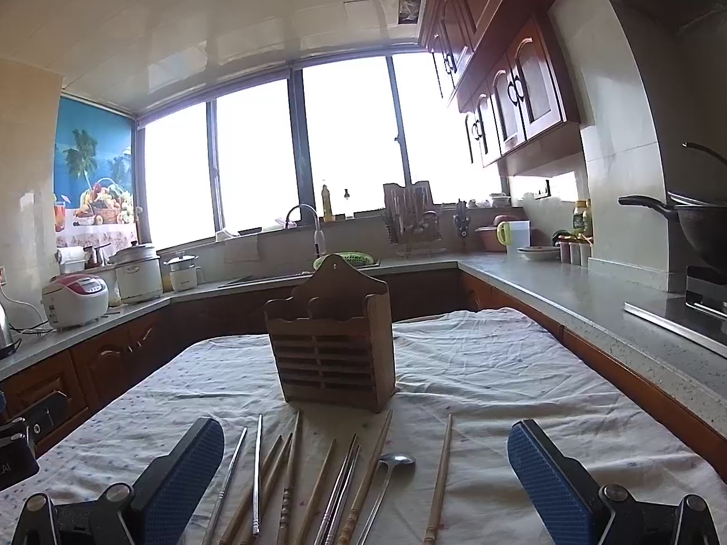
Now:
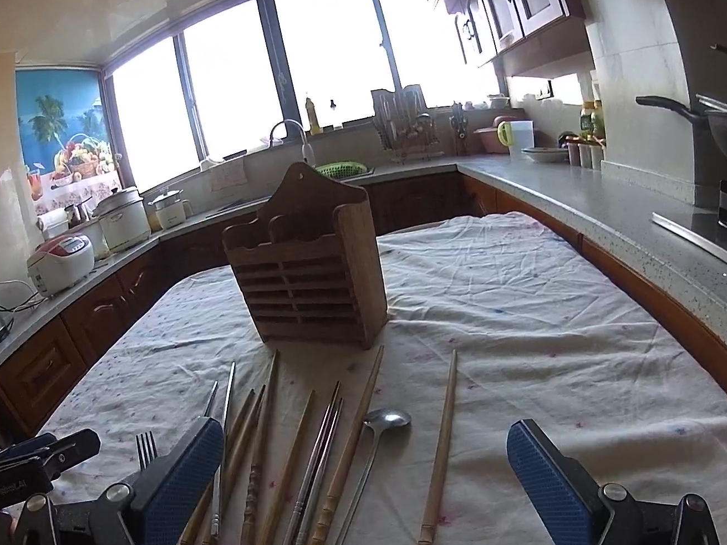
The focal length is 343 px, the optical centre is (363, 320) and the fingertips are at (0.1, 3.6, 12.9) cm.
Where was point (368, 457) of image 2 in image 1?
[383, 484]
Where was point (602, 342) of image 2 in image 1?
[570, 408]
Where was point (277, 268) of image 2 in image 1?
[310, 339]
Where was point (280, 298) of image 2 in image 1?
[309, 365]
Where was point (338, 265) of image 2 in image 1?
[362, 343]
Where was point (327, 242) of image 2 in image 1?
[356, 323]
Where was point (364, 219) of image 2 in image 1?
[384, 308]
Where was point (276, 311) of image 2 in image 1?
[304, 376]
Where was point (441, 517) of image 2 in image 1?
[440, 524]
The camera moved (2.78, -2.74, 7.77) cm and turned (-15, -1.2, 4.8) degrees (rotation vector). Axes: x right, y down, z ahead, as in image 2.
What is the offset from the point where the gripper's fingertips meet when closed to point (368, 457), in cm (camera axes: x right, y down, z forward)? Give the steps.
Match in image 1: (383, 484)
Lens distortion: too large to triangulate
Estimated depth: about 22.1 cm
Right of the camera: about 0.3 cm
Down from the camera: about 9.4 cm
Offset = (right, down, depth) - fingertips = (0.3, 9.4, 22.1) - (0.1, 3.6, 12.9) = (0.2, 5.8, 9.2) cm
Would closing now pinch that exact spot? no
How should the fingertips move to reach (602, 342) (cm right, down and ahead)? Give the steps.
Match in image 1: (570, 408)
Lens distortion: too large to triangulate
Estimated depth: about 25.3 cm
Right of the camera: about 21.5 cm
Down from the camera: about 2.0 cm
Offset = (right, down, depth) - fingertips = (21.5, 2.0, 25.3) - (0.1, 3.6, 12.9) = (21.4, -1.6, 12.4) cm
Would closing now pinch that exact spot? no
